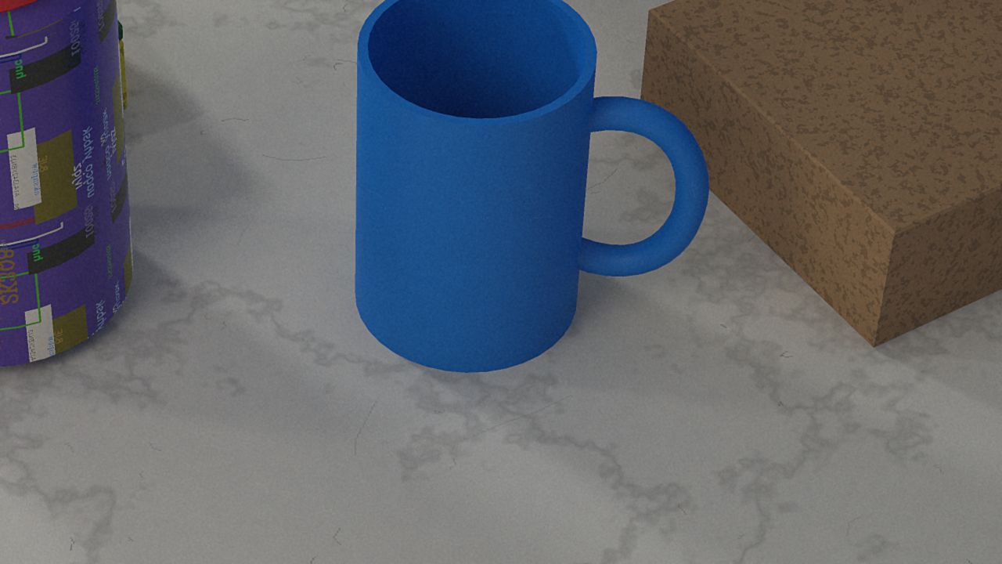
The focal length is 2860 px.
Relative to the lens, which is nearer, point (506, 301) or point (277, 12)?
point (506, 301)

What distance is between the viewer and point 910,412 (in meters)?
0.86

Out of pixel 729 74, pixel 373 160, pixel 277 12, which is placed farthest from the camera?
pixel 277 12

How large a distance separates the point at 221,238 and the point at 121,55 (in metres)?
0.07

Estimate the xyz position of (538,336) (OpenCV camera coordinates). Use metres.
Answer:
(0.012, 0.017, 0.869)

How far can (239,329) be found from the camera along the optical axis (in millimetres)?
878

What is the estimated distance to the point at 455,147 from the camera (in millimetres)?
807

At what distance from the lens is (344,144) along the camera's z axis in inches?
37.16

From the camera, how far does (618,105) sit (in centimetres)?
83.0

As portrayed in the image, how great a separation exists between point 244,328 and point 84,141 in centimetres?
9.2

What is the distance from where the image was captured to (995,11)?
3.057ft

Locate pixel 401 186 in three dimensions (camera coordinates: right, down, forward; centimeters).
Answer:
(-2.9, -2.8, 82.6)

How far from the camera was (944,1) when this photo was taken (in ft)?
3.06

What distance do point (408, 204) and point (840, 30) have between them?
174 millimetres

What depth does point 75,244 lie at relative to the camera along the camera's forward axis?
0.84 metres

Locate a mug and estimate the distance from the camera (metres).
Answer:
(491, 189), 0.818 metres

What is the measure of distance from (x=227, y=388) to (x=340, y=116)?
5.21 inches

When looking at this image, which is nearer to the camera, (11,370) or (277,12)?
(11,370)
